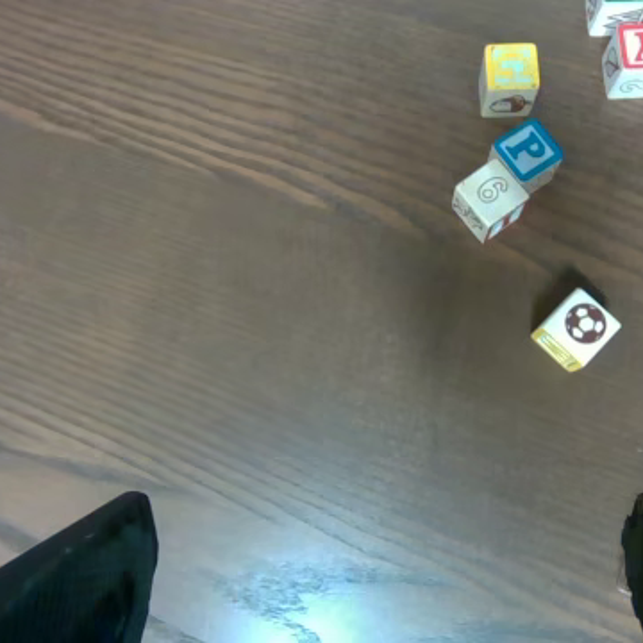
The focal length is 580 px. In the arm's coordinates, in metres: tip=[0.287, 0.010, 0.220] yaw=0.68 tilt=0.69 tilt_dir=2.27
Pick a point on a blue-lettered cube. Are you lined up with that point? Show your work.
Blue-lettered cube: at (526, 149)
Going straight down, the gripper lands at: (387, 479)
Offset right in the picture ≈ 0.077 m
Offset up in the picture ≈ 0.181 m
Picture right, in the arm's axes = (cos(yaw), sin(yaw)) = (cos(0.68), sin(0.68)) = (0.778, 0.629)
Picture up, in the arm's axes = (-sin(yaw), cos(yaw)) = (-0.629, 0.778)
Move = offset right × picture right + offset up × picture up = 0.077 × (0.778, 0.629) + 0.181 × (-0.629, 0.778) = (-0.054, 0.189) m
New position = tip + move = (0.287, 0.010) + (-0.054, 0.189) = (0.233, 0.199) m
Distance to move = √((-0.054)² + 0.189²) = 0.197 m
Lined up (within 0.02 m)? 0.197 ≥ 0.02, so no
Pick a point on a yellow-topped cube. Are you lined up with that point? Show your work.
Yellow-topped cube: at (509, 74)
Going straight down, the gripper lands at: (387, 479)
Offset right in the picture ≈ 0.070 m
Offset up in the picture ≈ 0.229 m
Picture right, in the arm's axes = (cos(yaw), sin(yaw)) = (cos(0.68), sin(0.68)) = (0.778, 0.629)
Picture up, in the arm's axes = (-sin(yaw), cos(yaw)) = (-0.629, 0.778)
Move = offset right × picture right + offset up × picture up = 0.070 × (0.778, 0.629) + 0.229 × (-0.629, 0.778) = (-0.090, 0.222) m
New position = tip + move = (0.287, 0.010) + (-0.090, 0.222) = (0.197, 0.232) m
Distance to move = √((-0.090)² + 0.222²) = 0.240 m
Lined up (within 0.02 m)? 0.240 ≥ 0.02, so no
